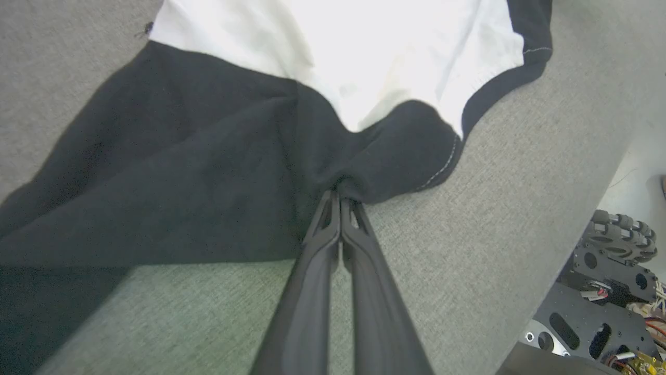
| viewer distance to the surface at (232, 189) | 0.129 meters. |
| the surface at (76, 111) depth | 0.115 meters. |
| the surface at (124, 267) → the surface at (53, 347) length | 0.045 meters. |
| viewer distance to the surface at (133, 230) | 0.115 meters. |
| the surface at (232, 189) distance from the surface at (67, 149) | 0.075 meters. |
